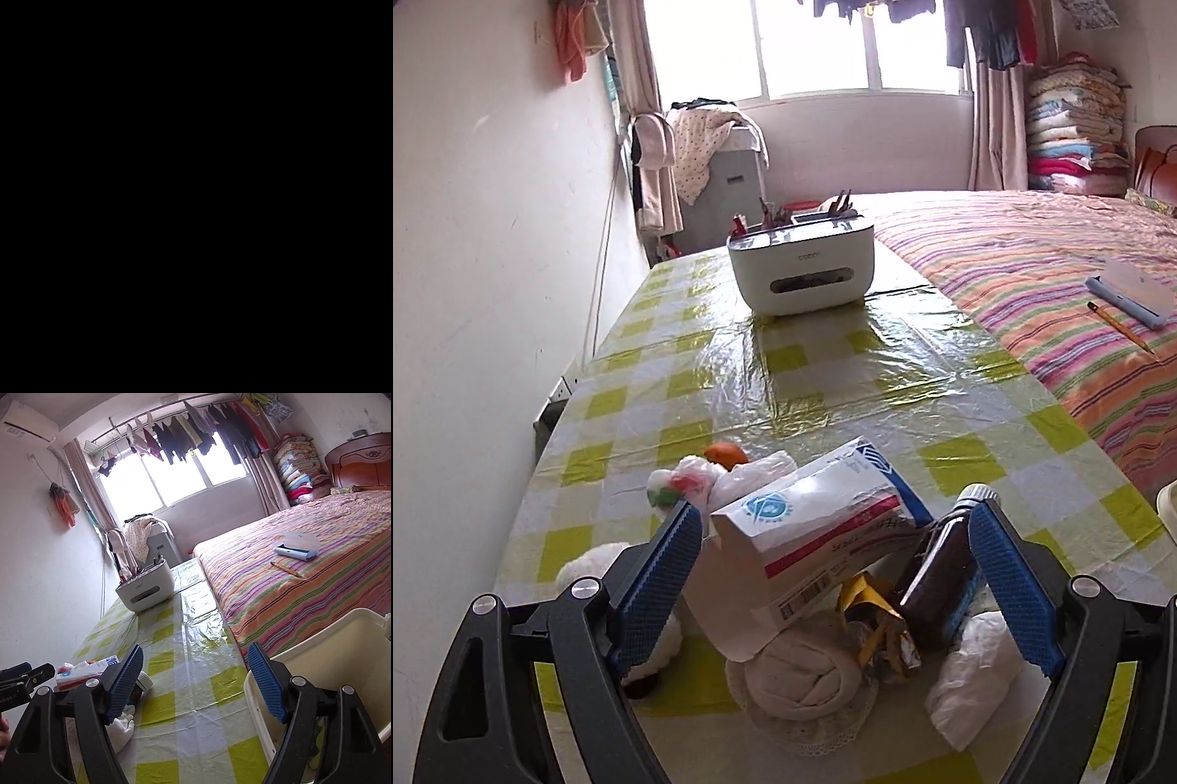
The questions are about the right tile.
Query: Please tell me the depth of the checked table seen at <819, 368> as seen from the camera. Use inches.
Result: About 17.2 inches.
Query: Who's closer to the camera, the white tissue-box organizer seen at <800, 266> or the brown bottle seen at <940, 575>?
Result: the brown bottle
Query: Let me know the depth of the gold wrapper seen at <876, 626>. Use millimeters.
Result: 156 millimeters or so.
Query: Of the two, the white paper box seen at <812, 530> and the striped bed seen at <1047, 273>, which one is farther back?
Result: The striped bed is further.
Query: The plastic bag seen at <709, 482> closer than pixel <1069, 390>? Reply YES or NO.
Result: YES
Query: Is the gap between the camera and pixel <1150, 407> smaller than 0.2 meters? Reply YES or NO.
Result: NO
